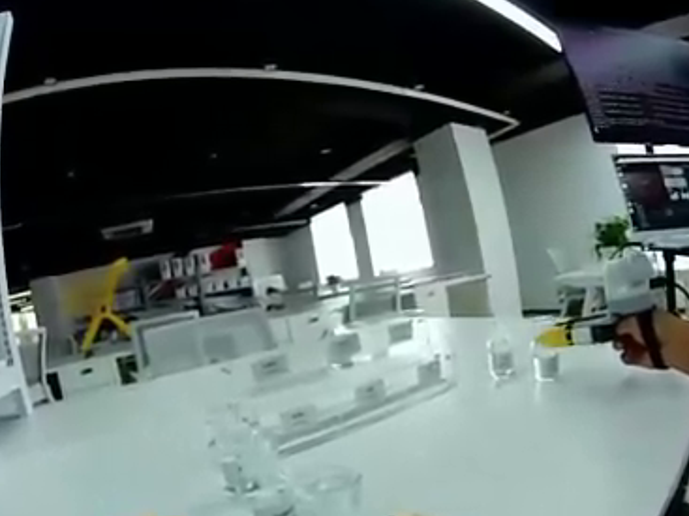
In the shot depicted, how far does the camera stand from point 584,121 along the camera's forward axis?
432.6 centimetres

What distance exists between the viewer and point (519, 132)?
5.192 m

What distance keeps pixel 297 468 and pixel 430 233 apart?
4.910 meters

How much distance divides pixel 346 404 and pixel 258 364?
126 millimetres

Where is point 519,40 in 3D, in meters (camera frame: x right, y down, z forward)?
(1.707, -2.123, 3.115)

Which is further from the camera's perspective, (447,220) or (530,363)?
(447,220)

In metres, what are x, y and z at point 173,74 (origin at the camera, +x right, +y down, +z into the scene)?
(-1.209, -1.450, 2.584)

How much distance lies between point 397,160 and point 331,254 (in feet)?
5.537

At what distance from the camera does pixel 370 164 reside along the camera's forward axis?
558.6 cm

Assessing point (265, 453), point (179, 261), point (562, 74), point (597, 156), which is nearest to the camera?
point (265, 453)

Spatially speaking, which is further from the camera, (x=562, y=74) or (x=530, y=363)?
(x=562, y=74)

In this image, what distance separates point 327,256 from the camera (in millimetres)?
5789

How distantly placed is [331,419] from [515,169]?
225.65 inches

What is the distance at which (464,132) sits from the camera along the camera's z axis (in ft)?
15.445

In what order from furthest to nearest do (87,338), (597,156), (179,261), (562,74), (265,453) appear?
(179,261) → (597,156) → (562,74) → (87,338) → (265,453)

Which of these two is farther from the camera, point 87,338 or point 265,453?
point 87,338

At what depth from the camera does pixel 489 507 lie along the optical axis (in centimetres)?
25.6

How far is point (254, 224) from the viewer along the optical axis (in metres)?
5.678

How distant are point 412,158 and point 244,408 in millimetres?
5450

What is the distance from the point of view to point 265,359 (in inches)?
19.48

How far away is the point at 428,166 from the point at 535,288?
2292 millimetres

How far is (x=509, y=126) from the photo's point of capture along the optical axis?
499.3cm

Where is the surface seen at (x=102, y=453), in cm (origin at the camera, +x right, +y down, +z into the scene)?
(-37.4, 29.5, 47.7)
